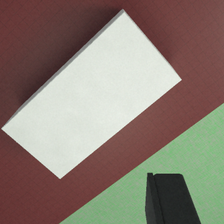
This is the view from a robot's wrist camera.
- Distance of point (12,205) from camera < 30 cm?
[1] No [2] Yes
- 1
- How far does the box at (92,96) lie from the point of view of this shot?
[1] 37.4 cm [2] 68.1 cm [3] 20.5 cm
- 1
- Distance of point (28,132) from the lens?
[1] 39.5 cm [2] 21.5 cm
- 1
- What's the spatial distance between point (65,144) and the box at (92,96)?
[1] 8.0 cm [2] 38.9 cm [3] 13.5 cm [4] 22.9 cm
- 1
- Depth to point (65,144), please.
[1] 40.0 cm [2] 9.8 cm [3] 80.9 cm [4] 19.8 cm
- 1
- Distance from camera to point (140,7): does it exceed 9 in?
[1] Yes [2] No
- 1
